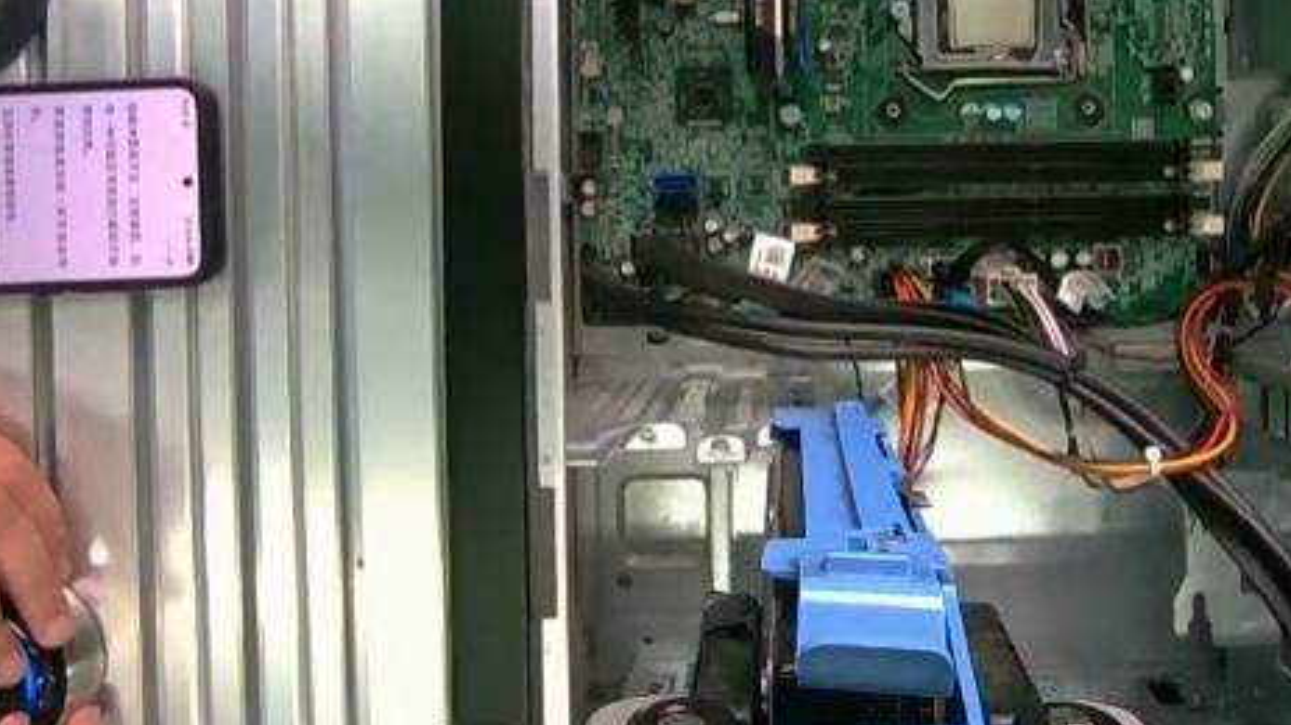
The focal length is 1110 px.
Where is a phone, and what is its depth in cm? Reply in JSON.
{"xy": [54, 188], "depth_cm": 41.5}
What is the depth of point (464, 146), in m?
0.26
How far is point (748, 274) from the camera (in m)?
0.34
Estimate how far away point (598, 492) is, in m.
0.43
